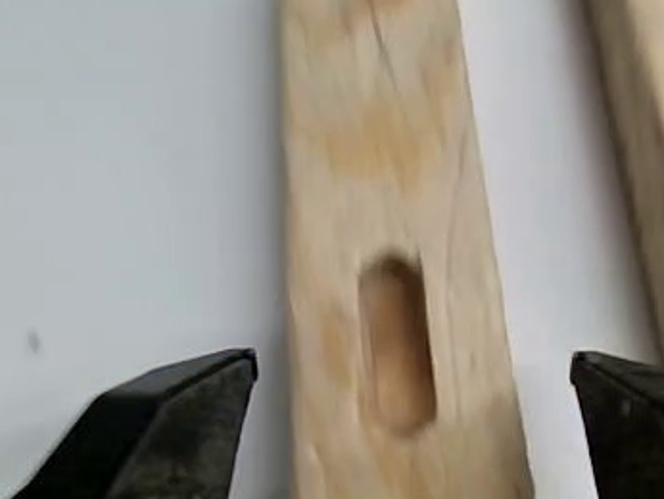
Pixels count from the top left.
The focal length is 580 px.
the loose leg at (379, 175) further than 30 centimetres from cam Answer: No
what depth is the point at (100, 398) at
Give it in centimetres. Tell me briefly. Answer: It's roughly 7.3 centimetres from the lens.
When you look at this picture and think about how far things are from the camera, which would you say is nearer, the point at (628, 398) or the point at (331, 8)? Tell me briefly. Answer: The point at (628, 398) is nearer the lens.
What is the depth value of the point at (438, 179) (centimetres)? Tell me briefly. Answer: About 10.4 centimetres.
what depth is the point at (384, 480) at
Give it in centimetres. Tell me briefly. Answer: Depth: 8.4 centimetres.
